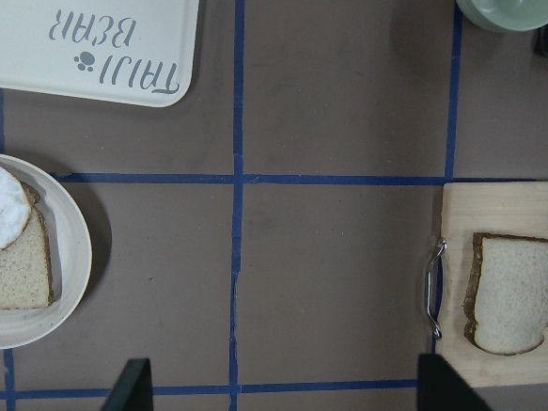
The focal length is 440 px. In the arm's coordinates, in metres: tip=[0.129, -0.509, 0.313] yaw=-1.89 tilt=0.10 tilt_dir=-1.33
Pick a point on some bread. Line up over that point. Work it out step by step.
Bread: at (507, 292)
Going straight down, the gripper lands at: (236, 245)
Gap right in the image: about 0.297 m
Gap up in the image: about -0.059 m
Image right, in the arm's axes = (cos(yaw), sin(yaw)) = (cos(-1.89), sin(-1.89)) = (-0.314, -0.949)
Image up, in the arm's axes = (-sin(yaw), cos(yaw)) = (0.949, -0.314)
Move = gap right * image right + gap up * image up = 0.297 * (-0.314, -0.949) + (-0.059) * (0.949, -0.314) = (-0.149, -0.263) m
Target = tip + move = (0.129, -0.509) + (-0.149, -0.263) = (-0.020, -0.772) m
Distance to move = sqrt((-0.149)^2 + (-0.263)^2) = 0.302 m
Lined up already (within 0.02 m)? 0.302 >= 0.02, so no
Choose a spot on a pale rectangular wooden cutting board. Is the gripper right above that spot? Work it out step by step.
Pale rectangular wooden cutting board: at (513, 208)
Going straight down, the gripper lands at: (236, 245)
Gap right in the image: about 0.309 m
Gap up in the image: about 0.033 m
Image right, in the arm's axes = (cos(yaw), sin(yaw)) = (cos(-1.89), sin(-1.89)) = (-0.314, -0.949)
Image up, in the arm's axes = (-sin(yaw), cos(yaw)) = (0.949, -0.314)
Move = gap right * image right + gap up * image up = 0.309 * (-0.314, -0.949) + 0.033 * (0.949, -0.314) = (-0.066, -0.304) m
Target = tip + move = (0.129, -0.509) + (-0.066, -0.304) = (0.063, -0.813) m
Distance to move = sqrt((-0.066)^2 + (-0.304)^2) = 0.311 m
Lined up (within 0.02 m)? 0.311 >= 0.02, so no
